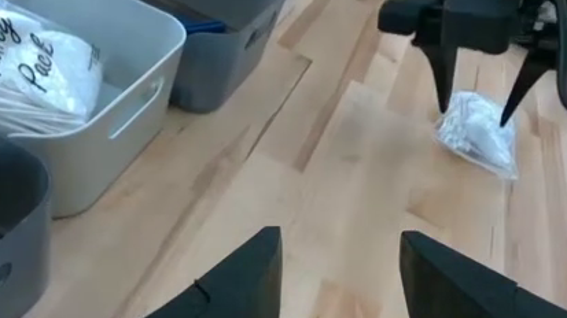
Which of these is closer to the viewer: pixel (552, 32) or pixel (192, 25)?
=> pixel (552, 32)
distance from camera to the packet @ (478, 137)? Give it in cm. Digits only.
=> 42.3
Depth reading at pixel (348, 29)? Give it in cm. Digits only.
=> 53.3
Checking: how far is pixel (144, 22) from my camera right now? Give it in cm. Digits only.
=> 31.2
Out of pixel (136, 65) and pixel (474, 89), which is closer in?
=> pixel (136, 65)
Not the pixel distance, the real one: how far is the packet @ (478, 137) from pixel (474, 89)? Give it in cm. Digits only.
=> 12.0
